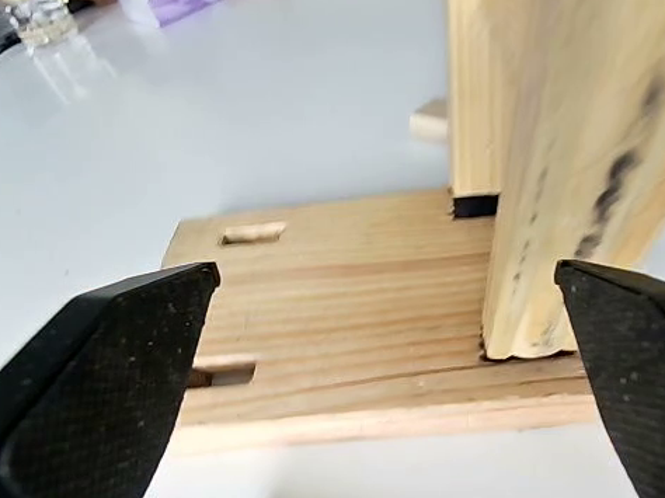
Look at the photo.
[request] How long would a straight line from the spot at pixel [237, 354] to the spot at pixel [135, 394] be?
1. 2.5 inches
2. 1.3 inches
3. 4.9 inches
[reply] 3. 4.9 inches
[request] From the camera, how far is the spot at pixel [552, 230]?
1. 4.2 inches
2. 6.6 inches
[reply] 1. 4.2 inches
[request] how far behind the spot at pixel [112, 399], depth-wise, is the spot at pixel [540, 218]?
1. 0.7 inches
2. 0.1 inches
3. 1.5 inches
4. 0.3 inches
[reply] 3. 1.5 inches
[request] Checking: how far is the spot at pixel [237, 354] from my camera right now?
1. 30.4 inches
2. 3.9 inches
3. 15.3 inches
4. 7.7 inches
[reply] 4. 7.7 inches
